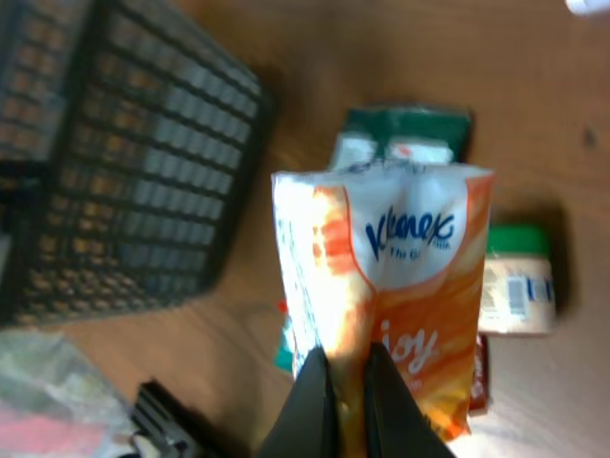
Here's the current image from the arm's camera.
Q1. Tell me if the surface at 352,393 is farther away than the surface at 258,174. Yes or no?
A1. no

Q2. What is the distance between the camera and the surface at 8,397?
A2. ~907 mm

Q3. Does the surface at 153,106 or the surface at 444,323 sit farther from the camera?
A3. the surface at 153,106

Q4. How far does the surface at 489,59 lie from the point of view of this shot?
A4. ~405 mm

